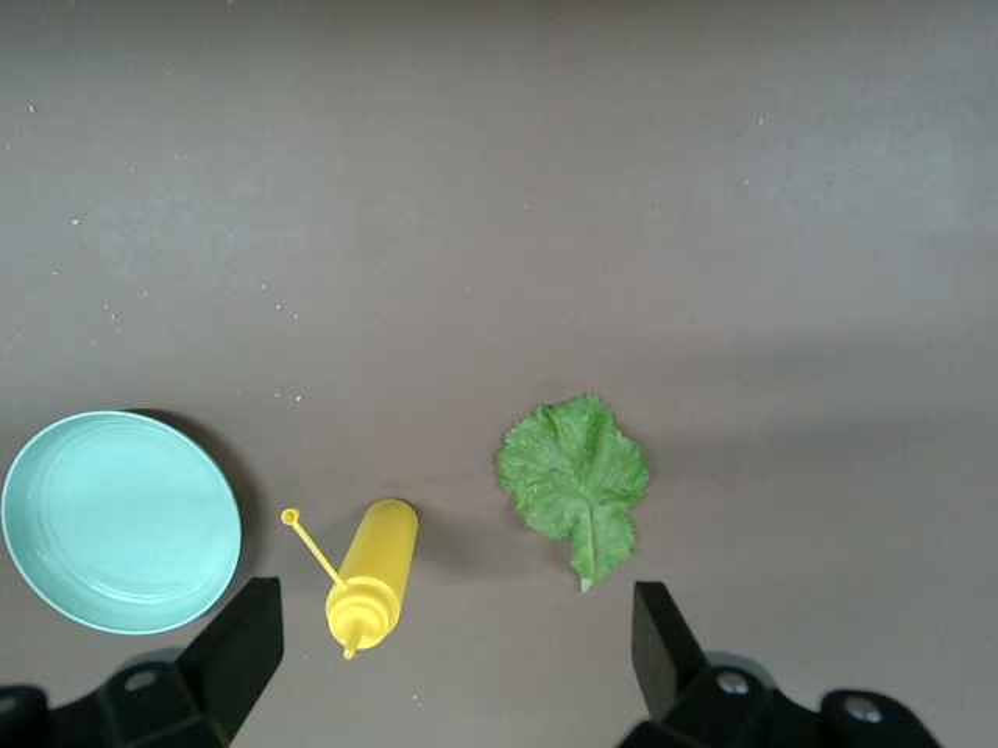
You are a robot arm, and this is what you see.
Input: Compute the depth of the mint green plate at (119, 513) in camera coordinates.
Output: about 51.8cm
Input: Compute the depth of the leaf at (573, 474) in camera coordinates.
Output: about 50.0cm
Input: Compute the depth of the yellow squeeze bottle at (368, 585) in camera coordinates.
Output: about 38.4cm
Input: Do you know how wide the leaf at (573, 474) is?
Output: about 11.1cm
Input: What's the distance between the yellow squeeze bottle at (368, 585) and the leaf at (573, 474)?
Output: about 19.2cm
